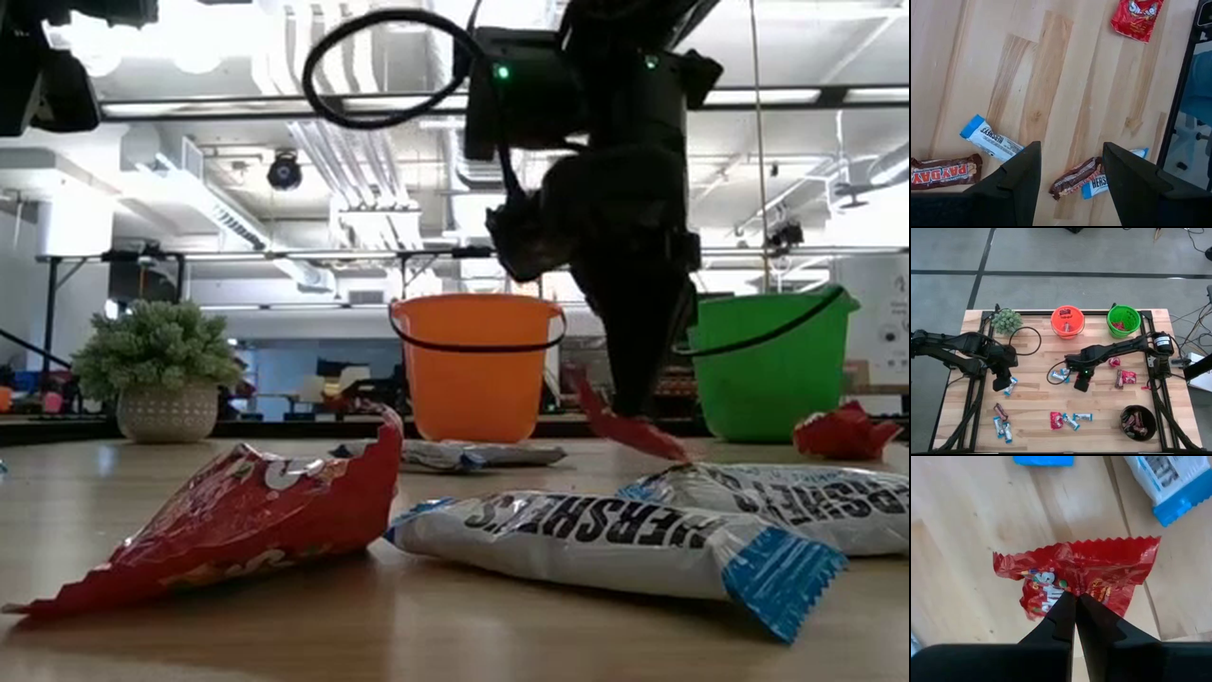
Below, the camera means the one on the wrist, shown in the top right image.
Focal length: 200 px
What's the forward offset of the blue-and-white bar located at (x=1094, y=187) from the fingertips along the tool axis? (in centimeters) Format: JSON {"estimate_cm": 16.9}
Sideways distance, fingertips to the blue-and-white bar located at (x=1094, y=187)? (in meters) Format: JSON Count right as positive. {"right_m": 0.054}
